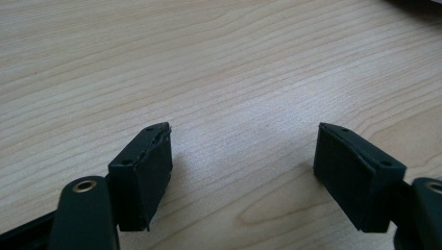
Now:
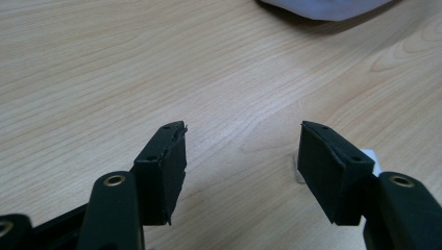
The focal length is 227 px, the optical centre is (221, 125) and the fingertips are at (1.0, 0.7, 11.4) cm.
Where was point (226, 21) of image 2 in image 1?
[328, 4]
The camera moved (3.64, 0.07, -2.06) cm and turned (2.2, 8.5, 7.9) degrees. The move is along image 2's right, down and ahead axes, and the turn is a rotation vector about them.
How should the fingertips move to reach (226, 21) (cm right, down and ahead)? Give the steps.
Match in image 1: (328, 4)
Lens distortion: small
Corrected for the turn = (328, 4) rotated by (-2.2, -8.5, -7.9) degrees = (272, 10)
Shift in x = 272 - 226 = 46 px
Pixels from centre = 272 - 221 = 51 px
Depth = (focal length * move right - pixels from centre * move ahead) / shift = (227 * 3.64 - 51 * (-2.06)) / 46 = (826.28 - (-105.06)) / 46 = 931.34 / 46 = 20.2 cm
Right of the camera = (x - centre x) * depth / focal length = (226 - 221) * 20.2 / 227 = 0.4 cm
Down from the camera = (y - centre y) * depth / focal length = (21 - 125) * 20.2 / 227 = -9.3 cm
From the fingertips = (right, down, depth) - fingertips = (0.4, -9.3, 20.2) - (1.0, 0.7, 11.4) = (-0.6, -10.0, 8.8) cm
Between the fingers? no
